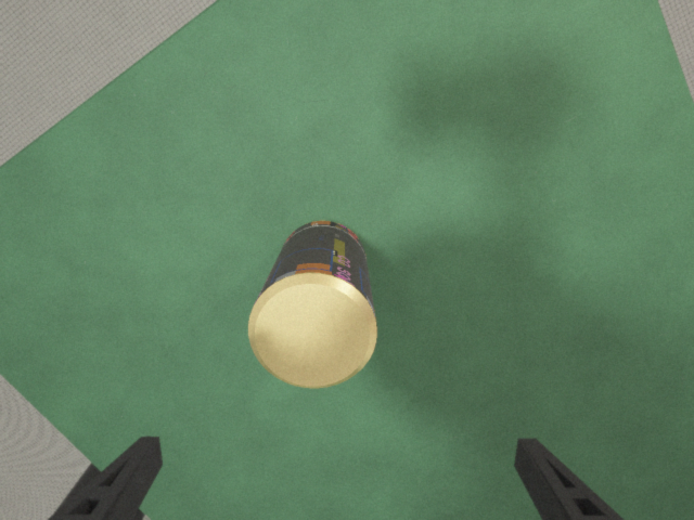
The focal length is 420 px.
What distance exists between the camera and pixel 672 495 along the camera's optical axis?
0.405m

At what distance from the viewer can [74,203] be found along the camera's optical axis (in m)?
0.314

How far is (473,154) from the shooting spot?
0.304 m

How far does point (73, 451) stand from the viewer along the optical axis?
143.5 cm

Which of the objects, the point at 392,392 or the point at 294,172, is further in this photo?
the point at 392,392

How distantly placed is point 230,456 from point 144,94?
31.2cm

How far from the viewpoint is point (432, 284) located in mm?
336

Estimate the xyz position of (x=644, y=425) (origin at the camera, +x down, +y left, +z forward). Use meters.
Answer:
(0.148, -0.267, 0.379)

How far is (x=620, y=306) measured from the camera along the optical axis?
342 millimetres

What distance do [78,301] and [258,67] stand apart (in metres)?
0.232

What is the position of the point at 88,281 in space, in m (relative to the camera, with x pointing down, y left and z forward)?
(0.017, 0.204, 0.334)

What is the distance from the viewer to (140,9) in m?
1.021

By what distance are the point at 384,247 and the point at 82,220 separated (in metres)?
0.228

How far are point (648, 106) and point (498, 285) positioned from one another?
0.161 m

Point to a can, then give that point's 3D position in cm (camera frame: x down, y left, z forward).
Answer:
(316, 309), at (2.4, 1.5, 20.8)

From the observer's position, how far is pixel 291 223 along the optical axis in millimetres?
320

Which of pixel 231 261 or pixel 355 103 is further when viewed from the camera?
pixel 231 261

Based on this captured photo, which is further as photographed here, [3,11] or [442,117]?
[3,11]
